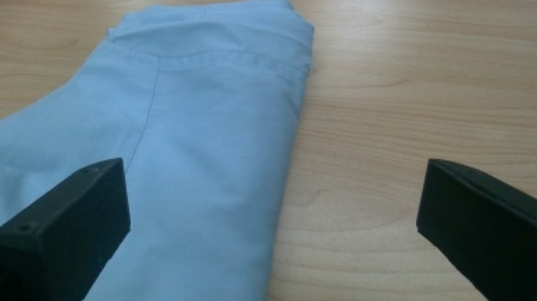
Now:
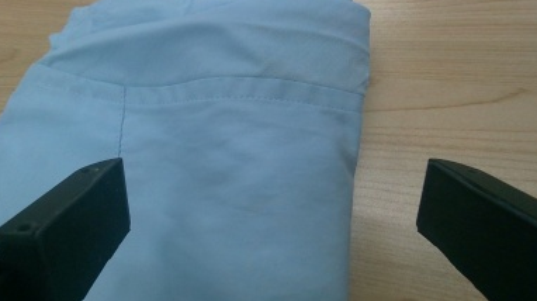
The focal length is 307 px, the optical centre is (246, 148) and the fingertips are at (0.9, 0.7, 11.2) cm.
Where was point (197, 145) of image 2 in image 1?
[203, 89]
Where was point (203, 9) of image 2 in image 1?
[211, 16]
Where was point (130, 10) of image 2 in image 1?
[166, 14]
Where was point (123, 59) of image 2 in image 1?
[160, 40]
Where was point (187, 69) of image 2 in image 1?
[200, 47]
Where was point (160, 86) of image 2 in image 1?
[182, 57]
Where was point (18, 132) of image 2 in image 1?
[90, 80]
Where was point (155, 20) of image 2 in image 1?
[182, 20]
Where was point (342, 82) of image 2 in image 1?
[292, 62]
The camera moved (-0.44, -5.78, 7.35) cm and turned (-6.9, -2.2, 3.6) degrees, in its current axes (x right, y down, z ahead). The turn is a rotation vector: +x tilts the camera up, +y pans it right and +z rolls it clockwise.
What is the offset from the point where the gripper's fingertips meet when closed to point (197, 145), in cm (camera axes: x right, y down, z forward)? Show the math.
In image 1: (203, 89)
Lens distortion: small
With the camera's turn undone = (203, 89) rotated by (6.9, 2.2, -3.6) degrees = (209, 53)
Parallax in y = 53 - 145 = -92 px
Pixels from centre = 53 - 148 = -95 px
Depth = (focal length * move down - pixels from centre * move ahead) / parallax = (307 * (-5.78) - (-95) * 7.35) / (-92) = (-1774.46 - (-698.25)) / (-92) = -1076.21 / (-92) = 11.7 cm
Right of the camera = (x - centre x) * depth / focal length = (197 - 246) * 11.7 / 307 = -1.9 cm
Down from the camera = (y - centre y) * depth / focal length = (145 - 148) * 11.7 / 307 = -0.1 cm
From the fingertips = (right, down, depth) - fingertips = (-1.9, -0.1, 11.7) - (0.9, 0.7, 11.2) = (-2.8, -0.8, 0.5) cm
Would the fingertips close on that exact spot? maybe
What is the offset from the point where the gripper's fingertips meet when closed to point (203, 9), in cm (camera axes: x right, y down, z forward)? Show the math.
In image 1: (211, 16)
Lens distortion: small
With the camera's turn undone = (211, 16) rotated by (6.9, 2.2, -3.6) degrees = (211, -27)
Parallax in y = -27 - 9 = -36 px
Pixels from centre = -27 - 148 = -175 px
Depth = (focal length * move down - pixels from centre * move ahead) / parallax = (307 * (-5.78) - (-175) * 7.35) / (-36) = (-1774.46 - (-1286.25)) / (-36) = -488.21 / (-36) = 13.6 cm
Right of the camera = (x - centre x) * depth / focal length = (203 - 246) * 13.6 / 307 = -1.9 cm
Down from the camera = (y - centre y) * depth / focal length = (9 - 148) * 13.6 / 307 = -6.2 cm
From the fingertips = (right, down, depth) - fingertips = (-1.9, -6.2, 13.6) - (0.9, 0.7, 11.2) = (-2.8, -6.9, 2.4) cm
Would the fingertips close on that exact spot? no
